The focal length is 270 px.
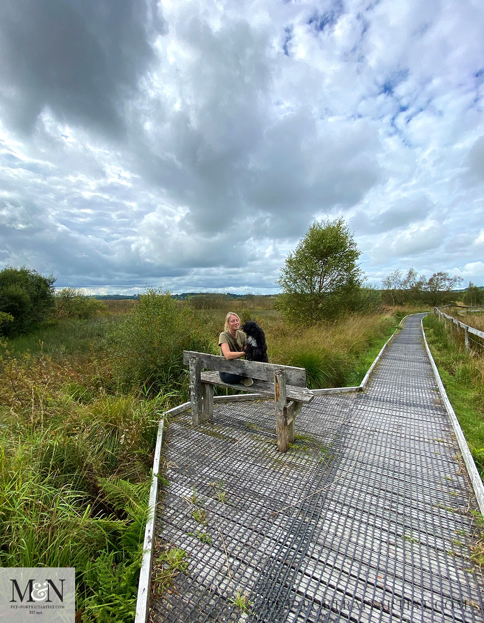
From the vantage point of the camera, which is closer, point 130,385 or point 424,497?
point 424,497

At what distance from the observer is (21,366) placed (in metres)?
5.11

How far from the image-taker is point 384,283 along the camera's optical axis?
48.0 m

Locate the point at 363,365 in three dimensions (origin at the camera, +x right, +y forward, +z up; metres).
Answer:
(3.08, 6.75, -1.37)

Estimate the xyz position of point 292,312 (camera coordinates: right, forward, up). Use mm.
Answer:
(2515, 13242, -44)

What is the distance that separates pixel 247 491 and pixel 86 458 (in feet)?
5.37

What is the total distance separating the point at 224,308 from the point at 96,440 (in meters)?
17.8

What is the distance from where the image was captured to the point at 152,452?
121 inches

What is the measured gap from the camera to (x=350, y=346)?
25.9 ft

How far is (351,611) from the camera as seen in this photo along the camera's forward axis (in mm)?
1442

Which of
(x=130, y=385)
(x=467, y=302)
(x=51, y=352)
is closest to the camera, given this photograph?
(x=130, y=385)

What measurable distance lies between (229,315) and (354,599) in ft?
9.21

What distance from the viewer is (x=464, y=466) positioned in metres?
2.63

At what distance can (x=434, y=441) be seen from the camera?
3152 millimetres

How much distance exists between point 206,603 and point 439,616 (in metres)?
1.23

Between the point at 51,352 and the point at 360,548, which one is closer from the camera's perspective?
the point at 360,548

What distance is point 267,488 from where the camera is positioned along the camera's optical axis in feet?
7.77

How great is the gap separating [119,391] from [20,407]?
139cm

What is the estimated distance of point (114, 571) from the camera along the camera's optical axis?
174 centimetres

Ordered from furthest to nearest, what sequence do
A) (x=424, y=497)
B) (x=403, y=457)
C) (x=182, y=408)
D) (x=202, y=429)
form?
(x=182, y=408) → (x=202, y=429) → (x=403, y=457) → (x=424, y=497)

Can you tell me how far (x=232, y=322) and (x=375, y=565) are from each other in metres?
2.63

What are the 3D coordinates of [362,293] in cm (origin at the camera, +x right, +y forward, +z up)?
(1022, 2272, 155)
